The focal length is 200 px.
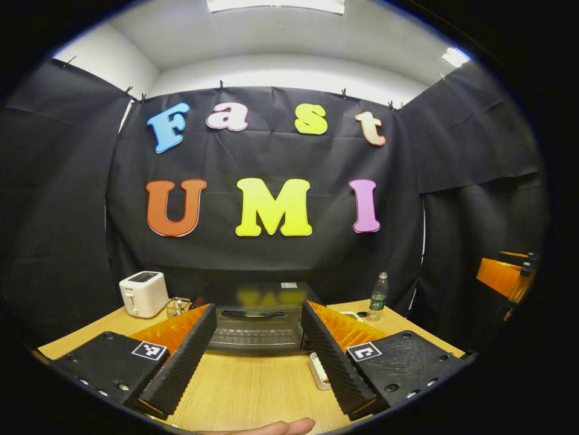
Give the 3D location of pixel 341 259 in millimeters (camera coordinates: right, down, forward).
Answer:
(248, 219, 861)

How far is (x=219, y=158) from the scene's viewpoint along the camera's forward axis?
2.757ft

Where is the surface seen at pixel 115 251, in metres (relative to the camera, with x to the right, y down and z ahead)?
(-0.854, 0.192, 0.650)

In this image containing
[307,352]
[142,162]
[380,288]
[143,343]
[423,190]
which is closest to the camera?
[143,343]

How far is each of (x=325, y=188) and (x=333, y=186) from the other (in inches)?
1.78

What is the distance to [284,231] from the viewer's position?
842 mm

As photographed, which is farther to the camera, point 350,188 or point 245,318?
point 350,188

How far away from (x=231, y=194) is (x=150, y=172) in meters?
0.453

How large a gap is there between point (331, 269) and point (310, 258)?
12.2 cm

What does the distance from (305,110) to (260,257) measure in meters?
0.922

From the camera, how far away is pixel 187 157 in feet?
2.648

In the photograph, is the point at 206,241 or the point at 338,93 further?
the point at 338,93

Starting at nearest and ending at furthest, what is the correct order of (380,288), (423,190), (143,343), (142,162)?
1. (143,343)
2. (380,288)
3. (142,162)
4. (423,190)

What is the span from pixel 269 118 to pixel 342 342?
1076 millimetres

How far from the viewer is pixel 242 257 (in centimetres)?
77.8

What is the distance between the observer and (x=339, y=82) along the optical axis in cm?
103.6

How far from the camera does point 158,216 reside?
73.2 cm

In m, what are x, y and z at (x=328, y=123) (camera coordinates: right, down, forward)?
(0.236, -0.597, 0.958)

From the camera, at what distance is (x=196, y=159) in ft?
2.675

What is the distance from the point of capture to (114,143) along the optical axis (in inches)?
24.89

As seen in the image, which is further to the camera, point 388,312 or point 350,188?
point 350,188

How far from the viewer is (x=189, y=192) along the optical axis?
2.572ft

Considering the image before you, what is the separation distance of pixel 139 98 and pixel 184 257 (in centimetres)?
122.4
